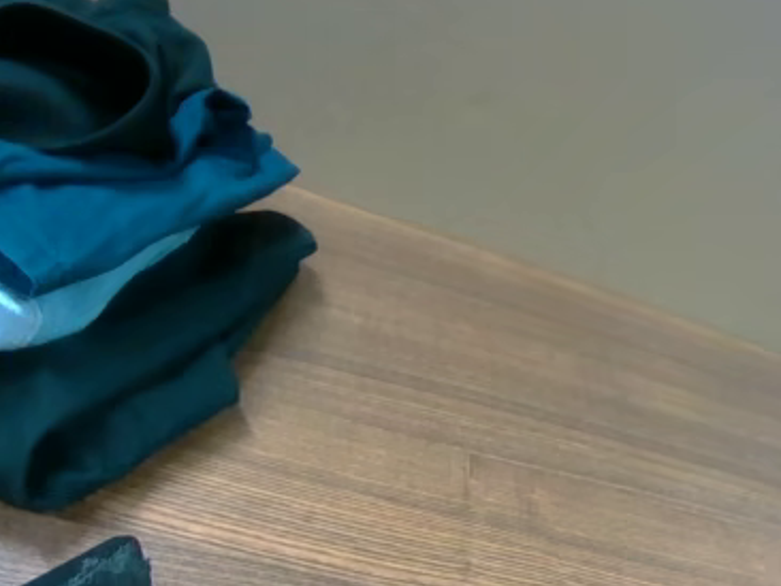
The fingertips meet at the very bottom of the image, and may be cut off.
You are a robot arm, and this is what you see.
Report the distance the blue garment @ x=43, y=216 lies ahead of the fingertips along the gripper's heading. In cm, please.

18.0 cm

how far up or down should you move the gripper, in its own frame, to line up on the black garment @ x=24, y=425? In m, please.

down by 0.066 m

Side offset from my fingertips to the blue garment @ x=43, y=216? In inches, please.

left by 6.7 in

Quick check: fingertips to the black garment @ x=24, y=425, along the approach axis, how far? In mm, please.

132 mm

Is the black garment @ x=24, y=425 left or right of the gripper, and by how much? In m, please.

left by 0.166 m

